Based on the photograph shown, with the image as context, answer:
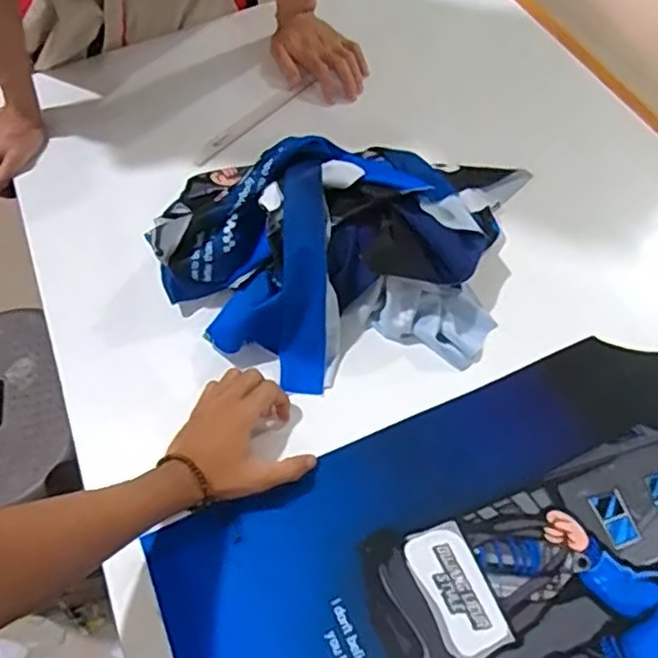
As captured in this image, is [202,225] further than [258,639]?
Yes

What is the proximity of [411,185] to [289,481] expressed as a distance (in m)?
0.32

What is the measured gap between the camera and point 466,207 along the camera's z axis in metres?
0.71

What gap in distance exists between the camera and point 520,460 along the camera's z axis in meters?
0.63

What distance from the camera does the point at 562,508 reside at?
61.3 centimetres

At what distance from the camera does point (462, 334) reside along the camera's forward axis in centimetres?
70.0

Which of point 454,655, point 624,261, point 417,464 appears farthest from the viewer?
point 624,261

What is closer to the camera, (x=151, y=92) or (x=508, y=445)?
(x=508, y=445)

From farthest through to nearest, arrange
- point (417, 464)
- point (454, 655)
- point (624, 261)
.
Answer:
1. point (624, 261)
2. point (417, 464)
3. point (454, 655)

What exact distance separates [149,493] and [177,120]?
0.54m

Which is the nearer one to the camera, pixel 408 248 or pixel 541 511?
pixel 541 511

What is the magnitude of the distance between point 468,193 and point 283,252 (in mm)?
235

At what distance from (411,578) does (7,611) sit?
319 mm

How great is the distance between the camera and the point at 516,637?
0.57 meters

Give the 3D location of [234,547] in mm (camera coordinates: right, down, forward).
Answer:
(-84, 194, 614)

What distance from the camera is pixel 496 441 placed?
644 millimetres

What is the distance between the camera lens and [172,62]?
0.96m

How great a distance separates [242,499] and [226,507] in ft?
0.05

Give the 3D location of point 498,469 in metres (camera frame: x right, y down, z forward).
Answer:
(0.156, 0.128, 0.631)

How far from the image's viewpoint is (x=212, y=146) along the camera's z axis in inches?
34.20

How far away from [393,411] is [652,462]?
0.785 feet

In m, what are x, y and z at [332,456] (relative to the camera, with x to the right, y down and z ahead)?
(0.004, 0.121, 0.651)

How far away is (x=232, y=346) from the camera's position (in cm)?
70.9
